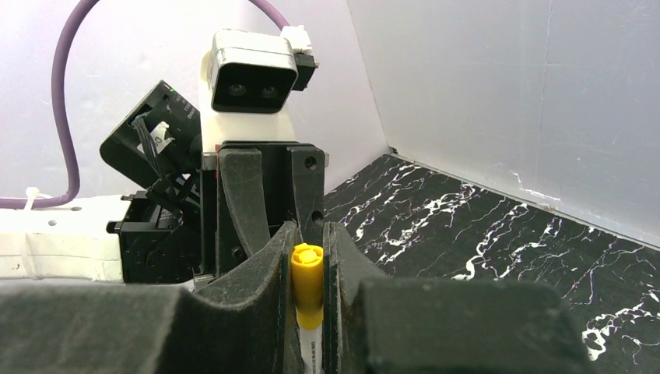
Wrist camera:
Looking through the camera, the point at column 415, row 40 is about 643 mm away.
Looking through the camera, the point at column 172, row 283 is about 269 mm away.
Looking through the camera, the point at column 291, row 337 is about 108 mm away.
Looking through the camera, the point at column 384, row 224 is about 669 mm away.
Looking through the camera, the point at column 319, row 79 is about 750 mm away.
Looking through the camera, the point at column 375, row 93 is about 832 mm away.
